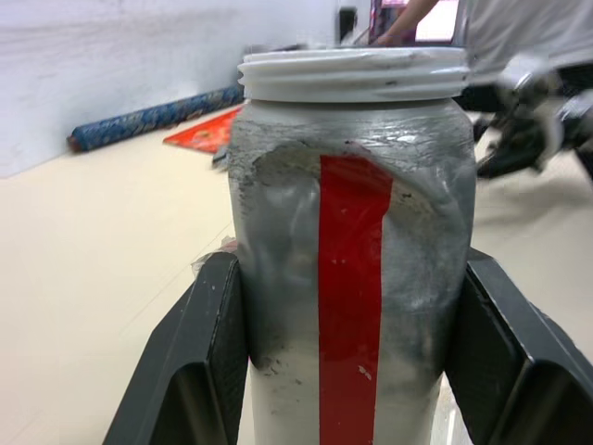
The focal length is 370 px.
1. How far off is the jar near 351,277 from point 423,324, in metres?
0.018
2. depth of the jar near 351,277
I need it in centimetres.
6.4
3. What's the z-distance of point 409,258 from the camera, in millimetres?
64
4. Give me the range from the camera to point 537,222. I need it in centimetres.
37.9
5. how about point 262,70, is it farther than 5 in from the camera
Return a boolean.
false
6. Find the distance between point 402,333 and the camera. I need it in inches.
2.7
